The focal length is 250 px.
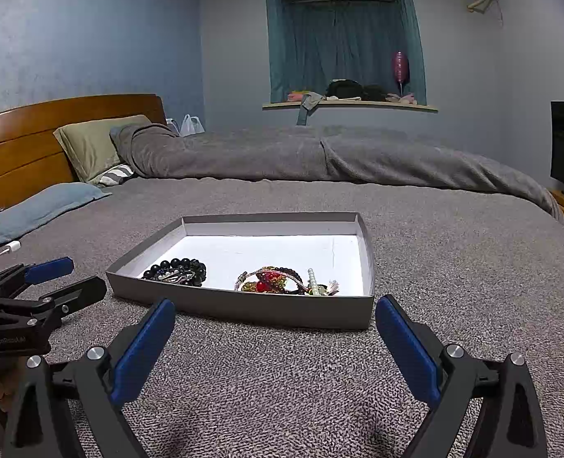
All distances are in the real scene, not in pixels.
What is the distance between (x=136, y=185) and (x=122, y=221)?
1.656 ft

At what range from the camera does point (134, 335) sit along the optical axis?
2.79 inches

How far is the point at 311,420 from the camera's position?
0.393 feet

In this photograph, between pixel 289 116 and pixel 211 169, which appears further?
pixel 289 116

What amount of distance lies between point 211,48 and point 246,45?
0.40m

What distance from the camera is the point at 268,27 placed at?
6.108 ft

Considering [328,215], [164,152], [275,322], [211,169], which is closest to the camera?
[275,322]

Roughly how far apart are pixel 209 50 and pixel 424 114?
217.9 cm

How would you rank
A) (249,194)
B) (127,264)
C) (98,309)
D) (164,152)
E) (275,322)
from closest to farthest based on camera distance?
(275,322) < (98,309) < (127,264) < (249,194) < (164,152)

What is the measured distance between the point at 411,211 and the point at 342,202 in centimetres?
15.1

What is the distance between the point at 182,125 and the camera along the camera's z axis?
2.03m

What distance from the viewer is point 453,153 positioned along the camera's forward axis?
59.8cm

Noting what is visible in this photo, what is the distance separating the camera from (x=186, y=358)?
17.1 cm

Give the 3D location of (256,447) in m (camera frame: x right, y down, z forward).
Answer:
(-0.013, 0.124, 0.104)

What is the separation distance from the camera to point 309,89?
2.40 metres

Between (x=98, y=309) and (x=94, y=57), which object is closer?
(x=98, y=309)

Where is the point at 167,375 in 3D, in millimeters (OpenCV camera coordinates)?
(-85, 110, 153)

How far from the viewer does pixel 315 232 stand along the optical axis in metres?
0.37

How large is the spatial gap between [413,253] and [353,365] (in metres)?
0.20

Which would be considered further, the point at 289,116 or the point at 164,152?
the point at 289,116

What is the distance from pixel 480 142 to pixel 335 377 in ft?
8.21

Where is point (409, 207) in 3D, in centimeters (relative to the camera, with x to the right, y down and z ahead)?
(26.0, -4.4, 46.9)

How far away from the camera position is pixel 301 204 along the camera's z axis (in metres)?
0.54
